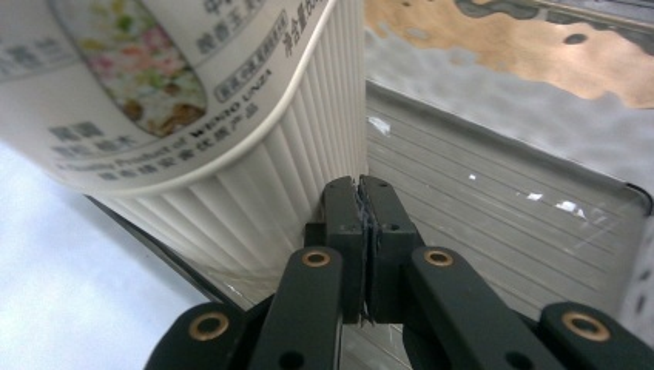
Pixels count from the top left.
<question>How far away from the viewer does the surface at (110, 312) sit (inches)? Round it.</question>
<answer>Approximately 6in.</answer>
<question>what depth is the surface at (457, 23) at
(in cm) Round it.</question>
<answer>Approximately 15cm.</answer>
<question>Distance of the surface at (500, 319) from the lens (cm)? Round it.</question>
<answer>Approximately 5cm.</answer>
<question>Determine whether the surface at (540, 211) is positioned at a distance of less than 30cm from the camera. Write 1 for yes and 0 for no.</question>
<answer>1</answer>
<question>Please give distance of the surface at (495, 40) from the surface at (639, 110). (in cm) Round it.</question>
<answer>Approximately 6cm.</answer>
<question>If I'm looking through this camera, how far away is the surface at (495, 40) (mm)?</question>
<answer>Approximately 147mm.</answer>
